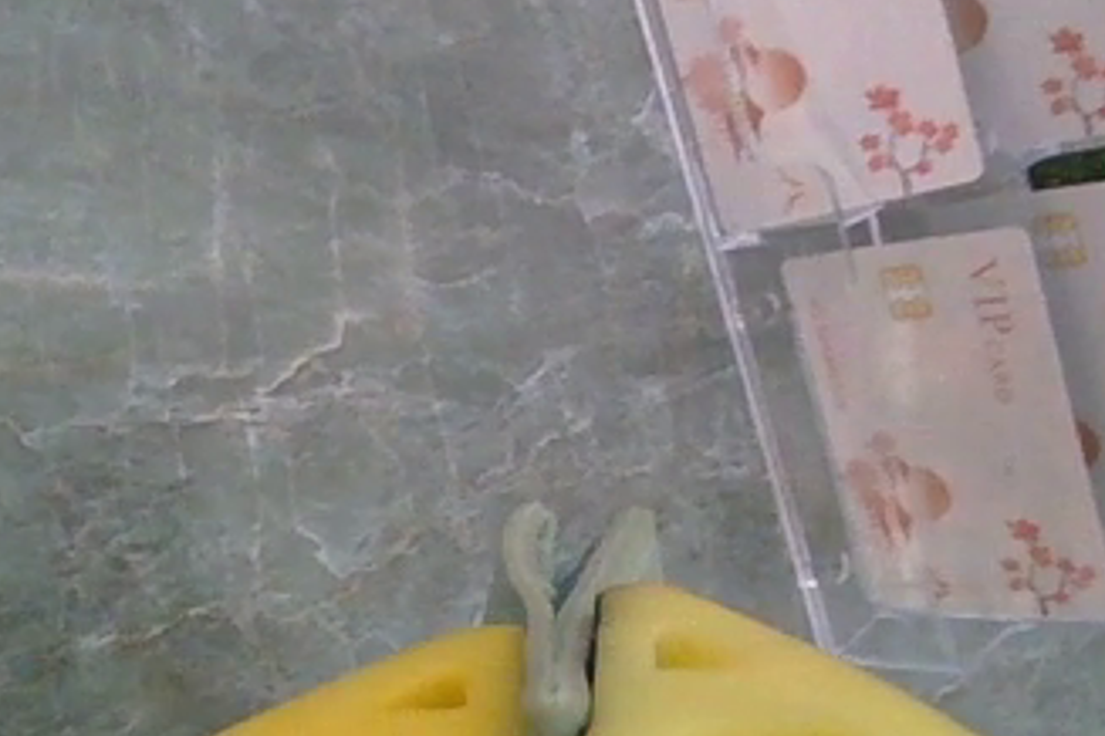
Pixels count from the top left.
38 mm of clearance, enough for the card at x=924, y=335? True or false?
false
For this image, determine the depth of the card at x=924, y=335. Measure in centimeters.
approximately 27.8 cm
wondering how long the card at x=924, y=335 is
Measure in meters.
approximately 0.086 m
